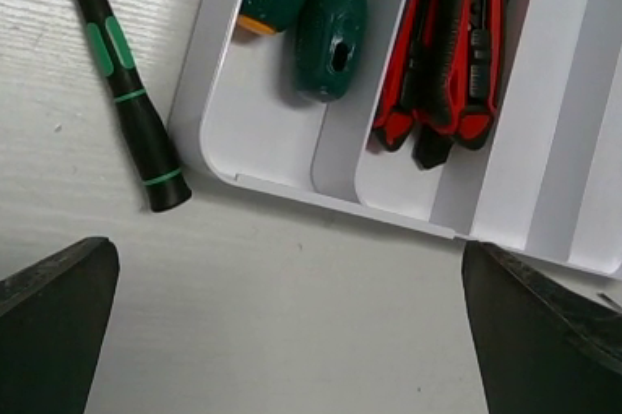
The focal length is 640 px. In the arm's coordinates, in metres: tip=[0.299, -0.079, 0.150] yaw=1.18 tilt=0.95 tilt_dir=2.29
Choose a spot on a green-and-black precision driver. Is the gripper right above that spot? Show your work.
Green-and-black precision driver: at (146, 135)
Going straight down, the gripper lands at: (124, 203)
Gap right in the picture ≈ 0.006 m
Gap up in the picture ≈ 0.028 m
Picture right, in the arm's axes = (cos(yaw), sin(yaw)) = (cos(1.18), sin(1.18)) = (0.381, 0.925)
Picture up, in the arm's axes = (-sin(yaw), cos(yaw)) = (-0.925, 0.381)
Move = gap right * picture right + gap up * picture up = 0.006 * (0.381, 0.925) + 0.028 * (-0.925, 0.381) = (-0.024, 0.016) m
Goal = tip + move = (0.299, -0.079) + (-0.024, 0.016) = (0.275, -0.063) m
Length of the move = sqrt((-0.024)^2 + 0.016^2) = 0.029 m
Lined up (within 0.02 m)? 0.029 >= 0.02, so no
